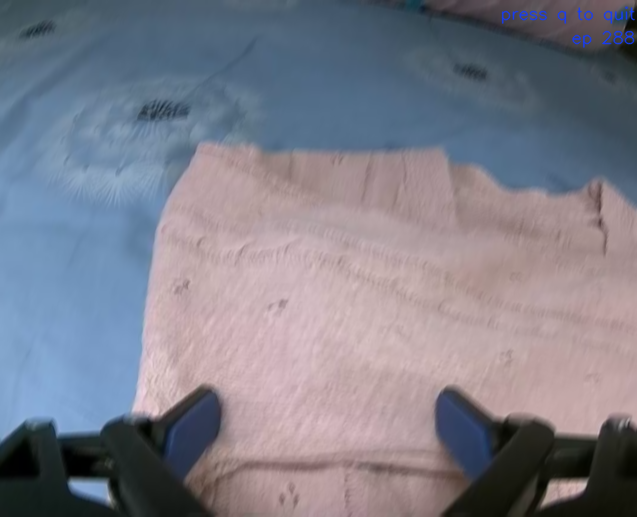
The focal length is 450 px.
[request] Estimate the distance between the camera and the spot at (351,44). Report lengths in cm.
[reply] 49.1 cm
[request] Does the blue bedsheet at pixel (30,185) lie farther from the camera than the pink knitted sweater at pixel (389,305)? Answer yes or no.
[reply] yes
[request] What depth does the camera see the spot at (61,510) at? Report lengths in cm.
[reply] 5.6 cm
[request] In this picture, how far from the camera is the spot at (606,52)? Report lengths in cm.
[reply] 74.3 cm
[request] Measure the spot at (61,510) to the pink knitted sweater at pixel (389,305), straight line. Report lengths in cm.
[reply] 14.6 cm
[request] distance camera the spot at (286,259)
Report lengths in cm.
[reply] 19.2 cm
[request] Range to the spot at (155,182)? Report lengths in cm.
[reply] 26.9 cm
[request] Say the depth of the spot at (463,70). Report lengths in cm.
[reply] 49.3 cm
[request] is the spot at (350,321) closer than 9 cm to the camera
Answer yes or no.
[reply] no
